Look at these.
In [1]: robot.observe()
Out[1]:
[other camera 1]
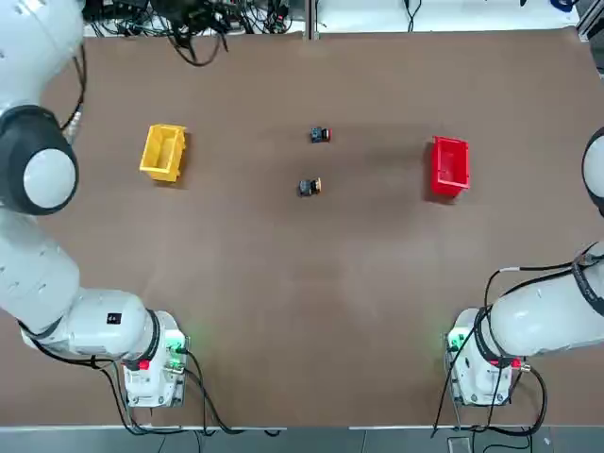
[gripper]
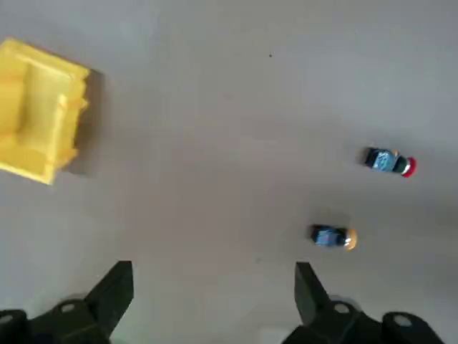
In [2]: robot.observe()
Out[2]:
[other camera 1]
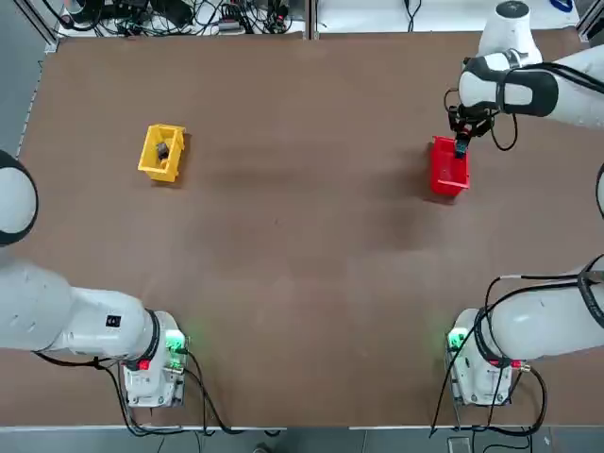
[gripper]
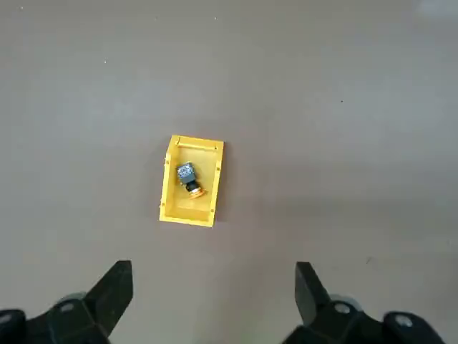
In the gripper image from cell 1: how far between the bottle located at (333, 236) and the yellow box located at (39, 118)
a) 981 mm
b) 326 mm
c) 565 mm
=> c)
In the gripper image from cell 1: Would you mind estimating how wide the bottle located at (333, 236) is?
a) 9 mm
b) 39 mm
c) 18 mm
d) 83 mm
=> b)
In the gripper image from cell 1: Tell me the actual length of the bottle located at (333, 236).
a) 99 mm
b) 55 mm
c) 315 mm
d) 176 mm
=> a)
